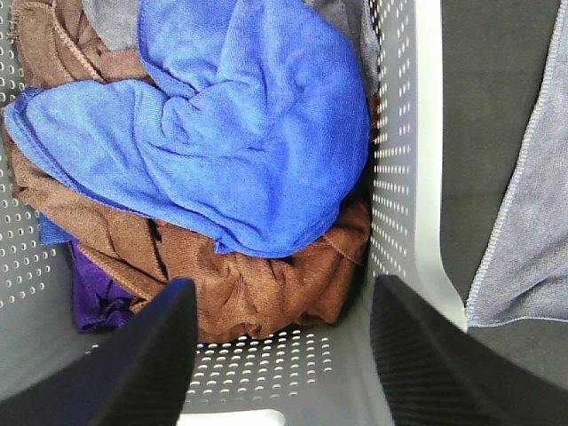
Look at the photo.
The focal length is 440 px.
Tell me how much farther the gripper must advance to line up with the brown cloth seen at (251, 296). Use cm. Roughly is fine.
Approx. 15 cm.
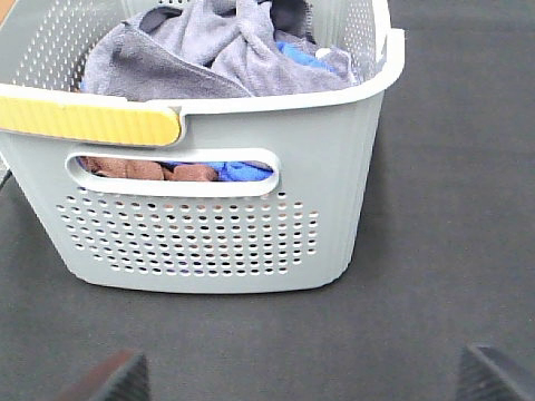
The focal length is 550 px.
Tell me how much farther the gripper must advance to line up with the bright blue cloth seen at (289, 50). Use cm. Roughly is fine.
Approx. 44 cm.
